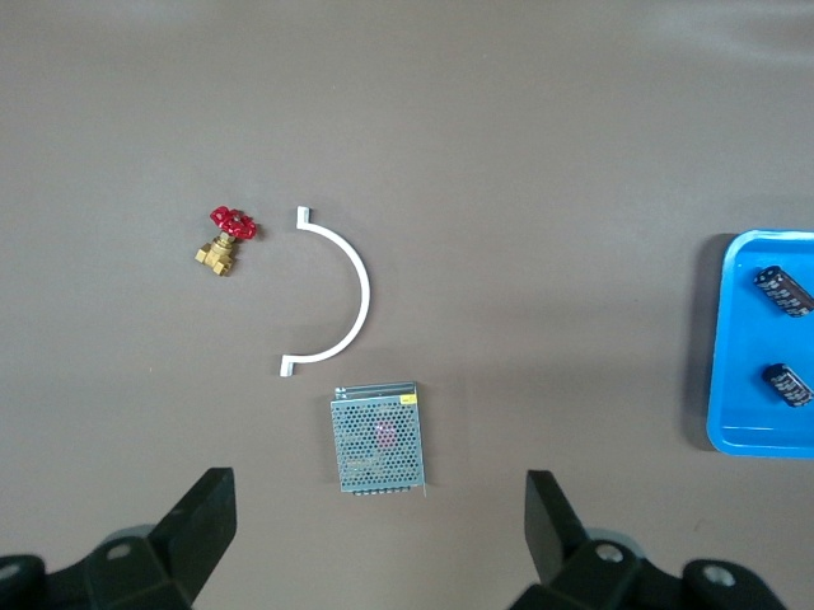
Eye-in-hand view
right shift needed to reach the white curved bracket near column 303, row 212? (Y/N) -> N
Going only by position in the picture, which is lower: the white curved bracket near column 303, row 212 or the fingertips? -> the fingertips
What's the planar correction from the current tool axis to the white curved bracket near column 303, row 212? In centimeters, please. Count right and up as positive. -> -11.3, 13.8
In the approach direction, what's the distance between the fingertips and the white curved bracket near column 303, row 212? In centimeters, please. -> 40.8
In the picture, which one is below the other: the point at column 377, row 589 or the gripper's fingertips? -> the point at column 377, row 589
